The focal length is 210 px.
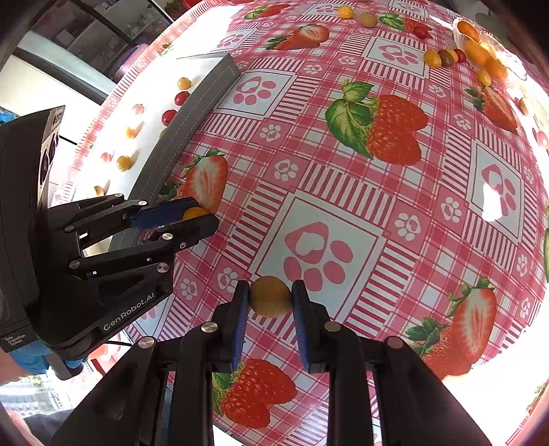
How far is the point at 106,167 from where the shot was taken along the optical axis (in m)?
0.252

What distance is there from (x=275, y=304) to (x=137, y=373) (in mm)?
75

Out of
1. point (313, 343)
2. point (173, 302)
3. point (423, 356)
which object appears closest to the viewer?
point (313, 343)

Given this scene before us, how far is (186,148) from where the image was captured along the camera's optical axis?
19.5 centimetres

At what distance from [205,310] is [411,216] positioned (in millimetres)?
168

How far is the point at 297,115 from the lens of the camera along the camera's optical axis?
158 mm

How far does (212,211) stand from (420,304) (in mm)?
171

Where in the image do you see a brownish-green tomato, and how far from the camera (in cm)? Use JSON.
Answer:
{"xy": [270, 297], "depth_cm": 10.6}

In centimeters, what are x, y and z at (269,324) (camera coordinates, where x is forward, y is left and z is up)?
(13.8, 0.0, -6.3)

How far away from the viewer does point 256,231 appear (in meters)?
0.153

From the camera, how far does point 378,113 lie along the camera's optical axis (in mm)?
135

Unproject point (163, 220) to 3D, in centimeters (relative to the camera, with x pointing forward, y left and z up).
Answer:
(14.7, 8.1, 1.0)

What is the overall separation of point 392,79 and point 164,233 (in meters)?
0.233

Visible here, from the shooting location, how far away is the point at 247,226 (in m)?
0.156

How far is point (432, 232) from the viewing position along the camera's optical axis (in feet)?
0.362

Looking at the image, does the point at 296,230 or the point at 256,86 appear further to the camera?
the point at 256,86

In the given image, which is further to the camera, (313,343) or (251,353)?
(251,353)

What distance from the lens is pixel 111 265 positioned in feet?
0.289
